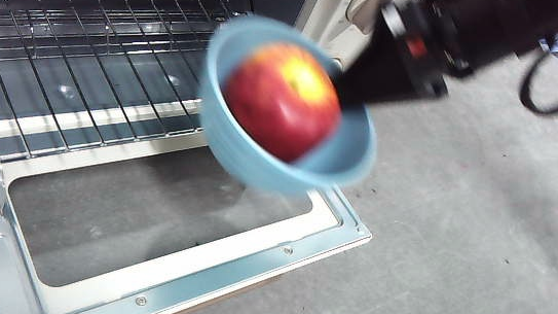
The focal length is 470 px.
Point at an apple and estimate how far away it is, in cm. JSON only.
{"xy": [280, 94], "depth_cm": 29.1}
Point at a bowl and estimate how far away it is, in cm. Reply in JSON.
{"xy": [341, 161], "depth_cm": 32.4}
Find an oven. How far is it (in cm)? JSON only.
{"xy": [104, 222], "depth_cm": 37.3}
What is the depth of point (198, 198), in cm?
42.1
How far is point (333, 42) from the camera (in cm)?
41.7
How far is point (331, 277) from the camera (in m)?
0.425
